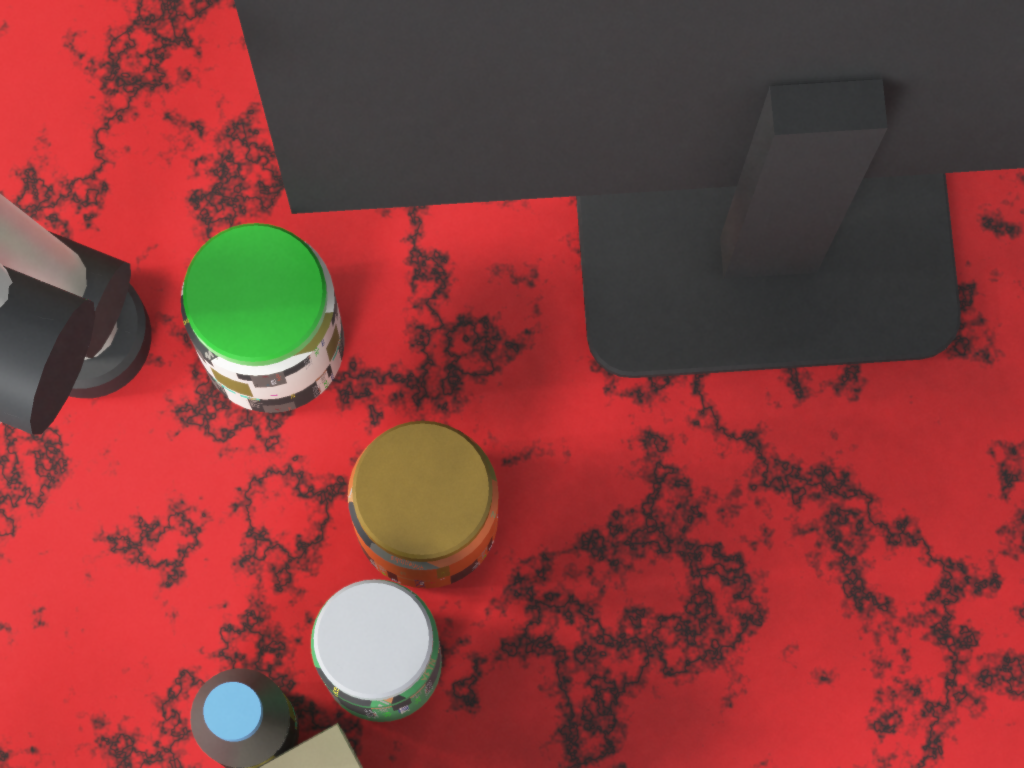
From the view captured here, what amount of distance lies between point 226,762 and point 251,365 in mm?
213

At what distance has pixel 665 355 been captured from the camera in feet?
4.84

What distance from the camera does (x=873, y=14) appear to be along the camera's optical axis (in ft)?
3.75

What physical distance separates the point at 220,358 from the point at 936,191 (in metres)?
0.44

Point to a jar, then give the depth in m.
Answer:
[424,504], 1.364 m

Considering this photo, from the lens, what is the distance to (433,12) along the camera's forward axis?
3.622ft

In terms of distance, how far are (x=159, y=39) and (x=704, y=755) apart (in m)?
0.54

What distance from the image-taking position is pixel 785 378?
4.865 feet

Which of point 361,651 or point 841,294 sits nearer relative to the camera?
point 361,651

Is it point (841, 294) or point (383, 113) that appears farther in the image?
point (841, 294)

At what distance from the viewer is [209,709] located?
4.321ft

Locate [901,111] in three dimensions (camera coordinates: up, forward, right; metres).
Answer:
(0.138, 1.285, 0.198)

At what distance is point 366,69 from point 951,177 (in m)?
0.47

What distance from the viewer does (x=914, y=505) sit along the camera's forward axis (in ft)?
4.81

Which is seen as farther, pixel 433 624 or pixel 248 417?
pixel 248 417

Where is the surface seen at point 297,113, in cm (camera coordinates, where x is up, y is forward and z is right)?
(13.1, 122.4, -10.4)

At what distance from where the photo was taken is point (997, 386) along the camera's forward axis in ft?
4.87

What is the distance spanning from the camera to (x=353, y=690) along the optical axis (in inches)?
52.04
